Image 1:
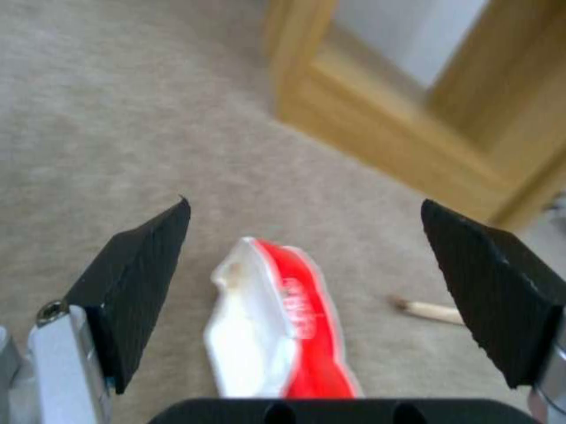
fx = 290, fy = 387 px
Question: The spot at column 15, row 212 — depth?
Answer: Maybe 229 mm.

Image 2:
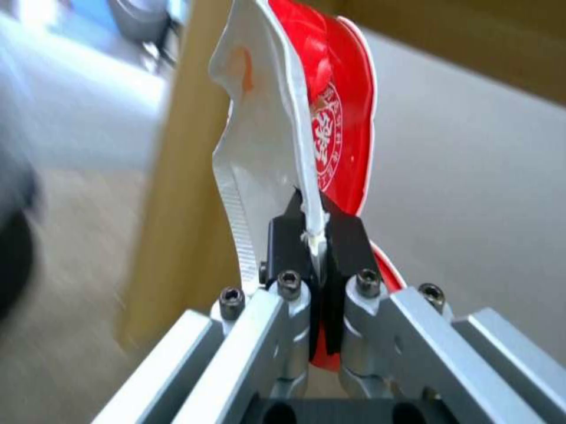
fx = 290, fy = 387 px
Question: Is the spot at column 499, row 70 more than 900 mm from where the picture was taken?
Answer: Nope

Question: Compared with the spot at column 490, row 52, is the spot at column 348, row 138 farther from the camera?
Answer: Nope

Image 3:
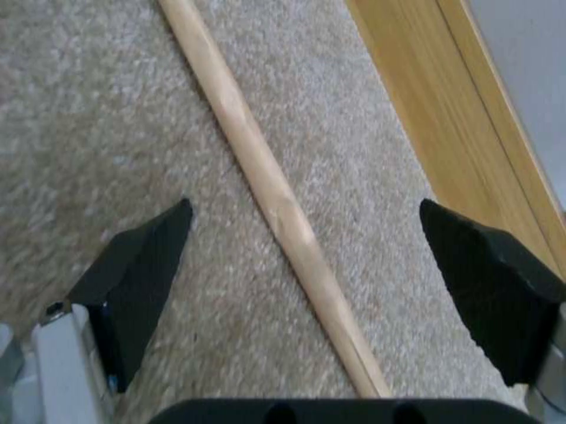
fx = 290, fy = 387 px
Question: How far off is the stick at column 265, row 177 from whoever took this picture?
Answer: 148 mm or so.

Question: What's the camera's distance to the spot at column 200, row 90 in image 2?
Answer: Roughly 460 mm from the viewpoint.

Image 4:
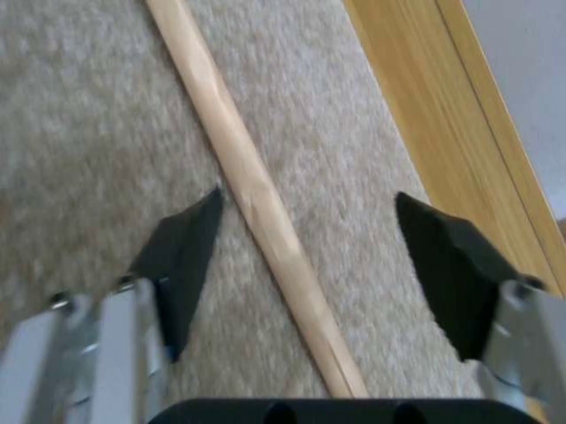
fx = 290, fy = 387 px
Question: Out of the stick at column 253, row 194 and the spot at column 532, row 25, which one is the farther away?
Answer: the spot at column 532, row 25

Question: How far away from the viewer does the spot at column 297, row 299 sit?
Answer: Approximately 134 mm.

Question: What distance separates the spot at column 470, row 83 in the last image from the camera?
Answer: Roughly 285 mm from the viewpoint.

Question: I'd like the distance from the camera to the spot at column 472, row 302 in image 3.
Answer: About 98 mm.

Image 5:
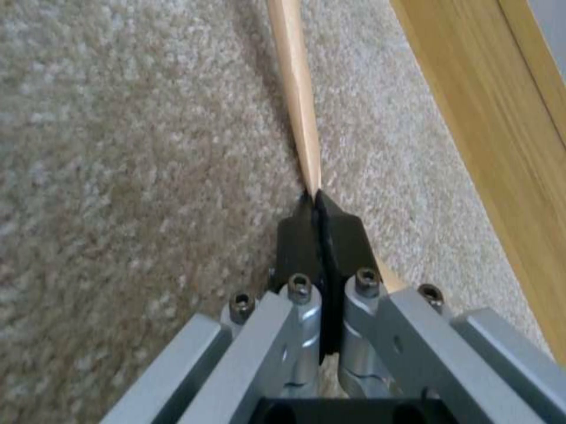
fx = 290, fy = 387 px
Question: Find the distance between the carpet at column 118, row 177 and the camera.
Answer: Approximately 82 mm.

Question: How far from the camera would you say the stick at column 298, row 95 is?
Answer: Depth: 130 mm.

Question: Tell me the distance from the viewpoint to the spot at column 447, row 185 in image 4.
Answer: It's 315 mm away.

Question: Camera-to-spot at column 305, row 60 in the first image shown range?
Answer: Depth: 478 mm.

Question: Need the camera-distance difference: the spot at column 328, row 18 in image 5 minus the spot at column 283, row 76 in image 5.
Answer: My estimate is 73 mm.

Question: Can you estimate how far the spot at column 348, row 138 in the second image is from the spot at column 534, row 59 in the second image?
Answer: Straight line: 429 mm.

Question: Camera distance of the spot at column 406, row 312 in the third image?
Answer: It's roughly 226 mm from the lens.

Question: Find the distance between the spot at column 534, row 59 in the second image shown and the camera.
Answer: 421 mm from the camera.

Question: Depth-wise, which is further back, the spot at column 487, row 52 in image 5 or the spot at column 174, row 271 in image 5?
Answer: It would be the spot at column 487, row 52 in image 5.

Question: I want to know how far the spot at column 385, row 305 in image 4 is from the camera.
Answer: Looks like 204 mm.

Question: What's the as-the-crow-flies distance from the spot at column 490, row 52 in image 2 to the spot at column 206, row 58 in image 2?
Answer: My estimate is 442 mm.

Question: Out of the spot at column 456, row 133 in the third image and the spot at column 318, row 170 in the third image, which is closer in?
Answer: It's the spot at column 318, row 170 in the third image.

